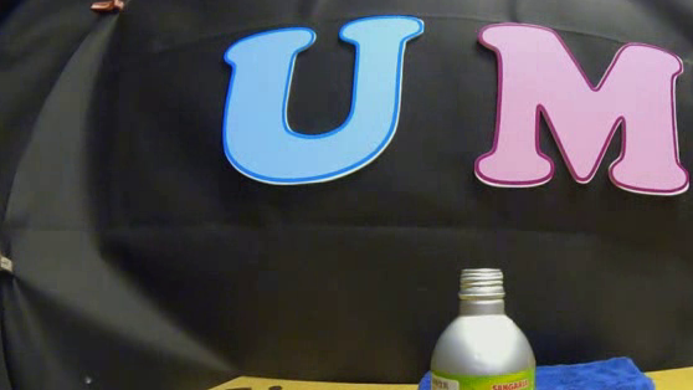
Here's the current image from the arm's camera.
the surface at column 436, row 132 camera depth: 56.9 centimeters.
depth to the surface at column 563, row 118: 52.2 centimeters.
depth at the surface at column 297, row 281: 59.4 centimeters.
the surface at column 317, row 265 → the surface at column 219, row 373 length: 29.1 centimeters.
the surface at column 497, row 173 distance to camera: 52.8 centimeters.
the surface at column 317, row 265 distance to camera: 59.3 centimeters.
